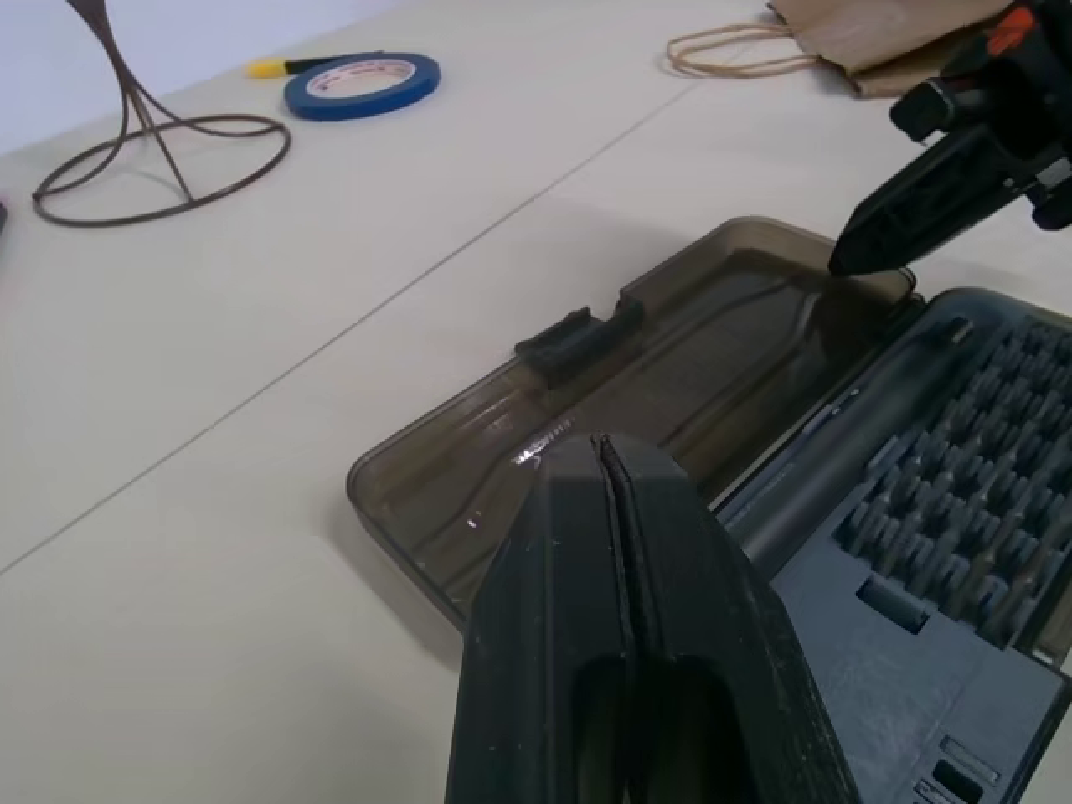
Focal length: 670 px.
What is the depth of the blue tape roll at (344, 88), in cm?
49.1
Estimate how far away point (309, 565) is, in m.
0.192
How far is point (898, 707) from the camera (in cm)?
13.6
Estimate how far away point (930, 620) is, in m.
0.149
